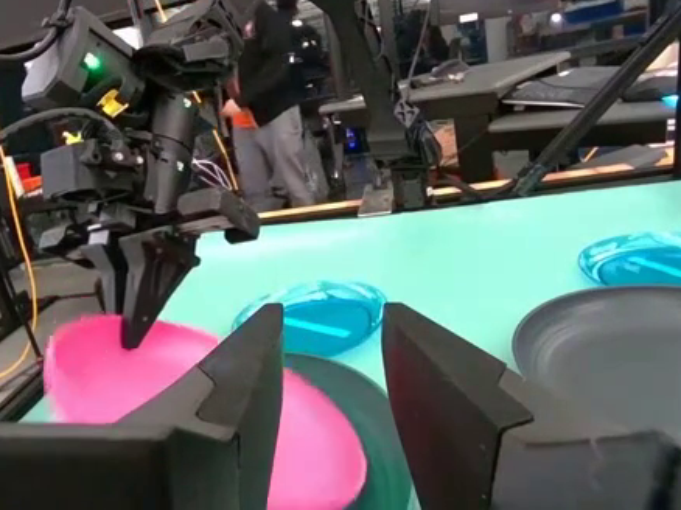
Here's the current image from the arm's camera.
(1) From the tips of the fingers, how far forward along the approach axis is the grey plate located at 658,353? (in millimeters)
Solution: 212 mm.
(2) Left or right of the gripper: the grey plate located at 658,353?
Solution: Right.
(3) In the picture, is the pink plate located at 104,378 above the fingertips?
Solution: No.
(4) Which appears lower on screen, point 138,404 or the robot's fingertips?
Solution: Point 138,404.
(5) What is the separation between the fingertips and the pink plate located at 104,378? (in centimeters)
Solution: 23 cm.
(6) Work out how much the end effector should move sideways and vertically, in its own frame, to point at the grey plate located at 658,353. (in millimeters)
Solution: Right: 258 mm, down: 147 mm.
